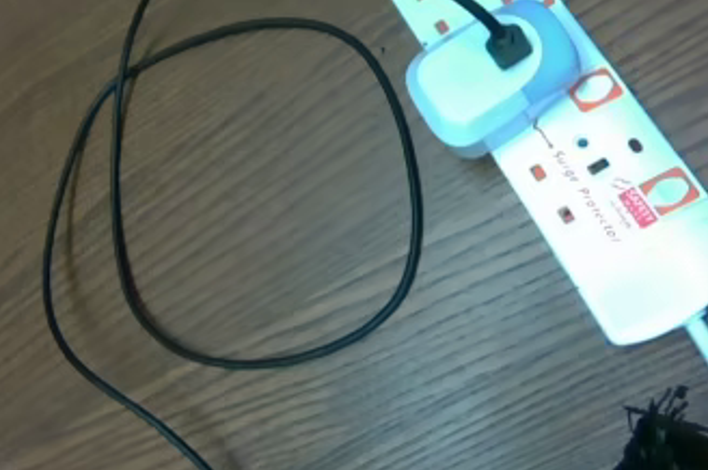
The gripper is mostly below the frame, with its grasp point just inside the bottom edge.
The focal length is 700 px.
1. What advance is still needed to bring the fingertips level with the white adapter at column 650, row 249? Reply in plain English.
Around 18.0 cm to go.
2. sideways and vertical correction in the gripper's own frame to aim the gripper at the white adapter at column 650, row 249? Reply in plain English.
Go 14.8 cm right and 6.9 cm down.
